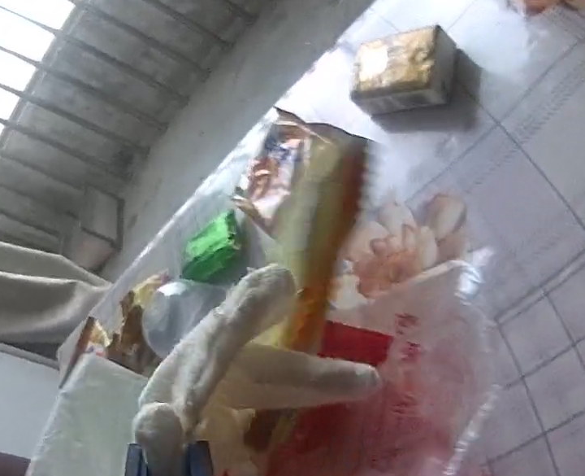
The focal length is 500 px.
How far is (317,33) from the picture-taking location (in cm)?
147.0

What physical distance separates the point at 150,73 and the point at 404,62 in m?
1.80

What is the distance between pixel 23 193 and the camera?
6.852ft

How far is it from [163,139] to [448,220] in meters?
1.91

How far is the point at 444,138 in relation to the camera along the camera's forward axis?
1.021 ft

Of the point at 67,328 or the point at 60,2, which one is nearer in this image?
the point at 67,328

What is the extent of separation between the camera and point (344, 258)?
33.1cm

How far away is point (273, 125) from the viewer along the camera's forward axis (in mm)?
419

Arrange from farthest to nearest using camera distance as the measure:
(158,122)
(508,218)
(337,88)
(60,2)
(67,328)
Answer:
(158,122)
(60,2)
(67,328)
(337,88)
(508,218)

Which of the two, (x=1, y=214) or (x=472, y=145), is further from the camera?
(x=1, y=214)

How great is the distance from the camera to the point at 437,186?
300 millimetres

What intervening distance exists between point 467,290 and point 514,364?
5.0cm

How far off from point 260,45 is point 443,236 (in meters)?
1.62

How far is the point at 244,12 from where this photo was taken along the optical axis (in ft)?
6.10

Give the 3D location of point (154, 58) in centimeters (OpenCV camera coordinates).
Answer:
(-51.2, -74.1, 189.3)

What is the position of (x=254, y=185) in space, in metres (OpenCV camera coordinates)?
(-0.029, -0.042, 0.405)

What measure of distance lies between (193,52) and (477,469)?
6.473 ft

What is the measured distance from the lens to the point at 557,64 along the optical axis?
0.26 meters

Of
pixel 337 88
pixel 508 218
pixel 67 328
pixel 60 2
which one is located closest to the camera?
pixel 508 218

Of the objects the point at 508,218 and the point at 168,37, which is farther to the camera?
the point at 168,37

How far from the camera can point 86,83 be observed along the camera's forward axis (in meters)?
1.88

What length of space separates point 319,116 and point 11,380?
1.05 m

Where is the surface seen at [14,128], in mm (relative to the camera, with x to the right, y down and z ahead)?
(-1151, -520, 1890)
